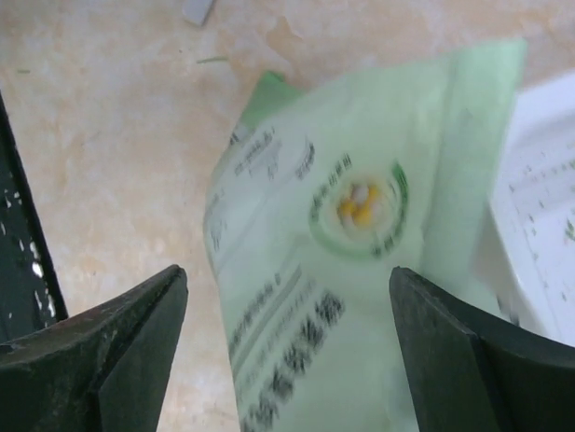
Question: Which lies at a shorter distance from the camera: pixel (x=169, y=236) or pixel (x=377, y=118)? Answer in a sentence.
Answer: The nearer one is pixel (x=377, y=118).

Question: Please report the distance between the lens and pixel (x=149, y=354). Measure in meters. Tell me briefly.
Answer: Around 0.111 m.

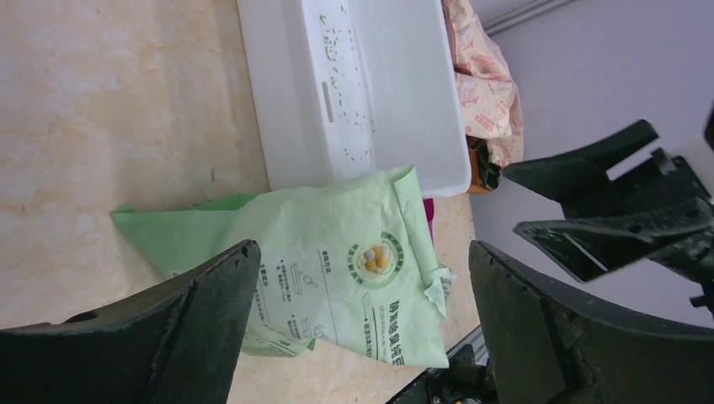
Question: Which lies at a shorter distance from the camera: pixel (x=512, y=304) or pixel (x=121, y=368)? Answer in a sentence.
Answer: The nearer one is pixel (x=121, y=368).

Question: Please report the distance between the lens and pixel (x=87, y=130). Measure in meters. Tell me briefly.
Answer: Around 0.311 m.

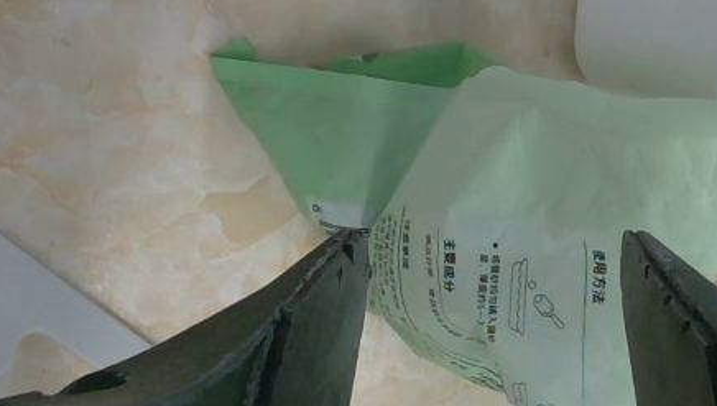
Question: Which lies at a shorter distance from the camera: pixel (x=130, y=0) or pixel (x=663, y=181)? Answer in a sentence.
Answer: The nearer one is pixel (x=663, y=181).

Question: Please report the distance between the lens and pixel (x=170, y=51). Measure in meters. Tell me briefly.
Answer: Around 0.311 m.

